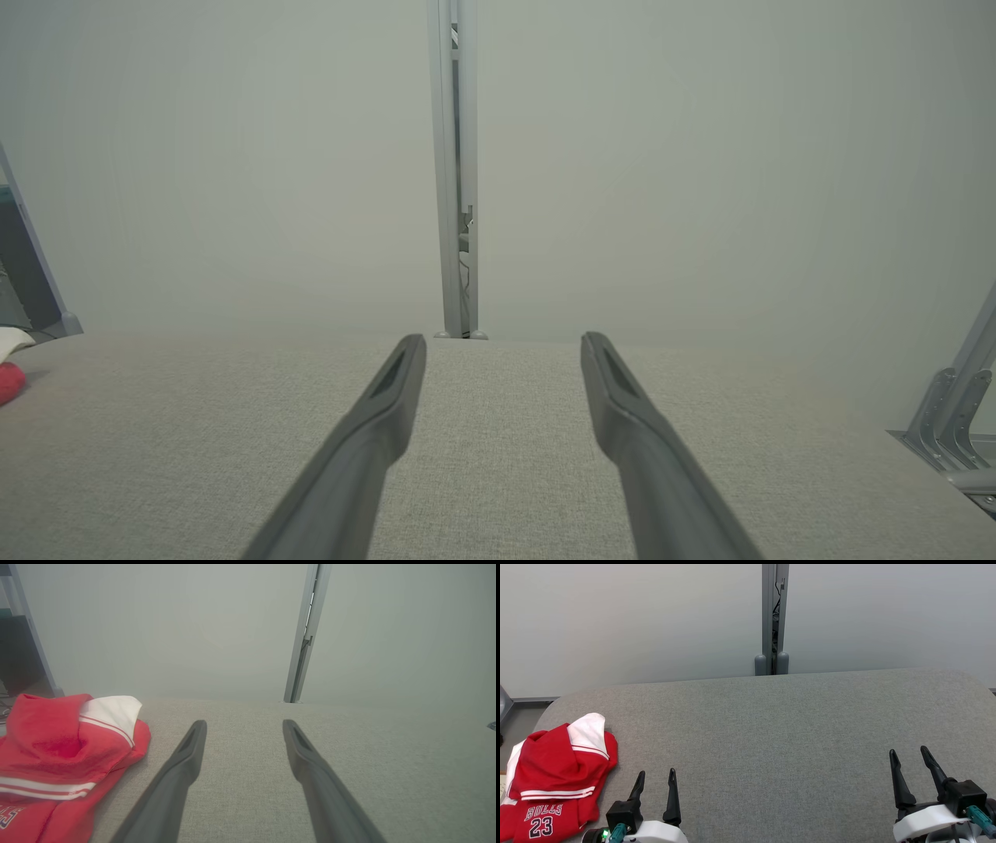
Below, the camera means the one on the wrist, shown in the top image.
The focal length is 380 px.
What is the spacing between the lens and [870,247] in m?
0.656

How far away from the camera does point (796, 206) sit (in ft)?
2.142

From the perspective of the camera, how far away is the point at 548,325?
0.792 meters

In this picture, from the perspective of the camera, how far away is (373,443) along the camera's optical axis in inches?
2.89

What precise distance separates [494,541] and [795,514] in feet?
0.664

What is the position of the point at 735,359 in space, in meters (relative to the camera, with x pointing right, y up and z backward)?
(0.294, -0.098, -0.469)

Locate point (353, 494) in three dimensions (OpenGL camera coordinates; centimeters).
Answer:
(-2.3, -3.6, -6.4)

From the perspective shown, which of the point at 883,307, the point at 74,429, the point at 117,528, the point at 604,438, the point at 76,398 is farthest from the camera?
the point at 883,307

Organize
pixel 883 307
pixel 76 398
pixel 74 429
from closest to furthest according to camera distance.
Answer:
1. pixel 74 429
2. pixel 76 398
3. pixel 883 307

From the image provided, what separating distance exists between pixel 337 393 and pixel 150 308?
81.6 cm

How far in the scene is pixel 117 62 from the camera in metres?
0.676

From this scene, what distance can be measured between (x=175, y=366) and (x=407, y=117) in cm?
49.7

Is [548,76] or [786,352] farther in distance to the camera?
[786,352]

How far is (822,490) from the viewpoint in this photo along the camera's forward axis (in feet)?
0.877

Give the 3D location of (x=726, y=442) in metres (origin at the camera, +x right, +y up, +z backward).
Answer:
(0.192, -0.134, -0.316)

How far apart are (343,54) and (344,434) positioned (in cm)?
74.0

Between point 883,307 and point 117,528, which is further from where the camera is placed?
point 883,307

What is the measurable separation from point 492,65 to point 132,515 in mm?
691

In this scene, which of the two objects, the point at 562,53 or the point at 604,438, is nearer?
the point at 604,438

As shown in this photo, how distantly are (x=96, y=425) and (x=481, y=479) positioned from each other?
33.3 cm

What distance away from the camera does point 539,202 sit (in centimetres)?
71.0

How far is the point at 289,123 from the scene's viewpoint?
69.1 centimetres

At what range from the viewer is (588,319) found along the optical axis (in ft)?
2.547
